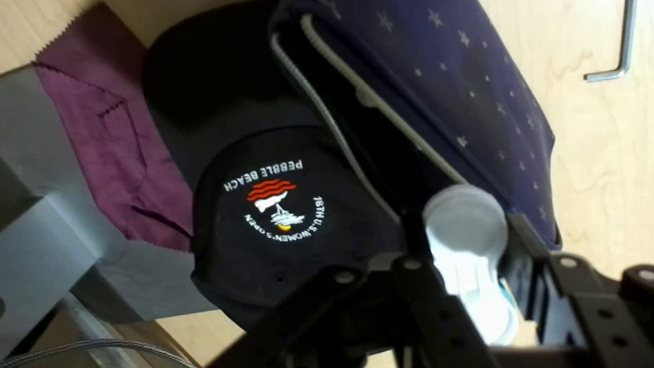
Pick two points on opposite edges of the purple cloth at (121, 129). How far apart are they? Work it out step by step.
Real size ≈ 16.9 cm
Opposite edges: (73, 21), (175, 249)
Size in the image = √((175 - 73)² + (249 - 21)²) = 250 px
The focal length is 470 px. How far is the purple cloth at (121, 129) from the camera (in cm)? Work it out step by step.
Depth = focal length · real size / size in the image = 470 · 16.9 / 250 = 31.8 cm
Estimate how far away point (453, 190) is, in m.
0.158
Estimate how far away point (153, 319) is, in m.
0.465
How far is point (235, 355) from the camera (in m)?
0.092
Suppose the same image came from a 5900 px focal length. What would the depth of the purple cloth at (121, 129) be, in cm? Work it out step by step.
Depth = focal length · real size / size in the image = 5900 · 16.9 / 250 = 398.8 cm
